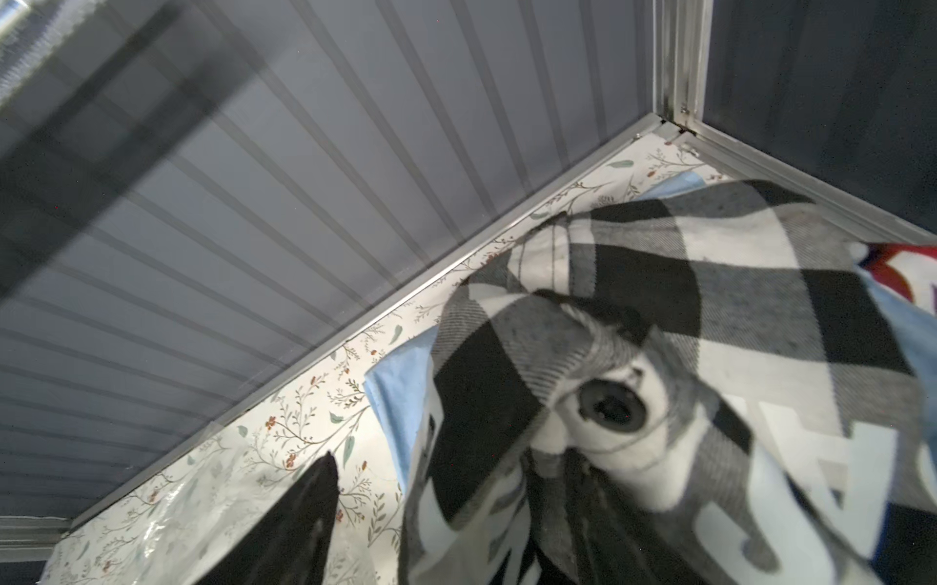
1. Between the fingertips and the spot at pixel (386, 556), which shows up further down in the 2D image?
The spot at pixel (386, 556)
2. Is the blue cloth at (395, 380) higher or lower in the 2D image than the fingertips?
Higher
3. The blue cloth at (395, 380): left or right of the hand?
Left
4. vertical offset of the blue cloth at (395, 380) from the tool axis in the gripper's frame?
Down 6.2 cm
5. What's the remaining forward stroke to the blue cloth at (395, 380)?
Around 10.7 cm
